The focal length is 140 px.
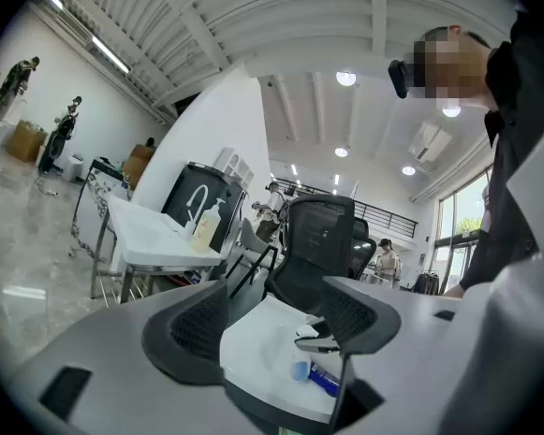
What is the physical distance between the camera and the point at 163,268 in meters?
0.45

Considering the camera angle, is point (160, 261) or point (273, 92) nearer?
point (160, 261)

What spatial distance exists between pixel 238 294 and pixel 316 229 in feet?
4.07

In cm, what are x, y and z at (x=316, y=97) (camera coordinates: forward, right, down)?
(427.4, 168.9, -462.4)

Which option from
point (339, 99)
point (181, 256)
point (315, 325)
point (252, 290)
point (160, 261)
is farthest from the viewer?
point (339, 99)

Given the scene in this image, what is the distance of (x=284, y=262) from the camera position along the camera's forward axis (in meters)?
0.89

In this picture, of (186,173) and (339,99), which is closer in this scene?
(186,173)

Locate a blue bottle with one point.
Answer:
[329, 381]

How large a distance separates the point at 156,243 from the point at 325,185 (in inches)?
276.78

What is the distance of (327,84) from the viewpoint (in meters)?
3.61

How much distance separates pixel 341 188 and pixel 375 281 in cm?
528.9

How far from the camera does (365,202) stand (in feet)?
18.28

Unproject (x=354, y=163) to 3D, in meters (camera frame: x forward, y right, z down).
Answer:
(5.870, 3.929, -2.571)

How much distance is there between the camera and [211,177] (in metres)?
1.14

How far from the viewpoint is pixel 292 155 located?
22.995ft

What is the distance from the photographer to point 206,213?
0.71m

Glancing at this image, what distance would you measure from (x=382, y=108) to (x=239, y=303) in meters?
6.41

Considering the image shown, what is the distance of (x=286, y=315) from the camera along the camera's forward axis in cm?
45.1
